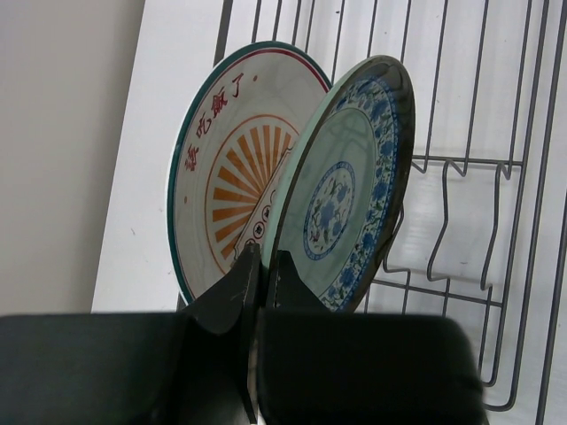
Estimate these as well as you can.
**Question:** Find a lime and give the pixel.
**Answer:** no lime in this image

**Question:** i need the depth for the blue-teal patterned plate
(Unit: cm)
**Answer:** approximately 18.4 centimeters

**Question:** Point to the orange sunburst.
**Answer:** <221, 177>

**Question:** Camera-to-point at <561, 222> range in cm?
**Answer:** approximately 26.9 centimeters

